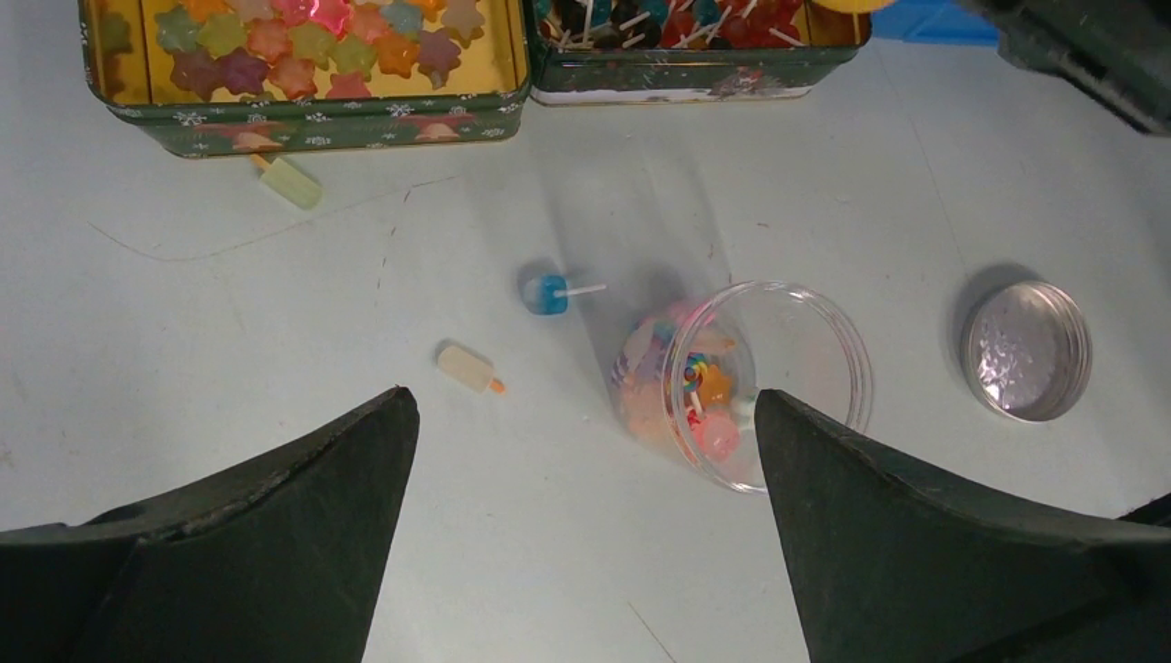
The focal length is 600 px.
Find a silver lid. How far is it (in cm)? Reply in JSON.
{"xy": [1026, 339], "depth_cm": 36.5}
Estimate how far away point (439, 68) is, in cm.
29.5
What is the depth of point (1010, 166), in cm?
37.3
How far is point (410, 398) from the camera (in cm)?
14.6
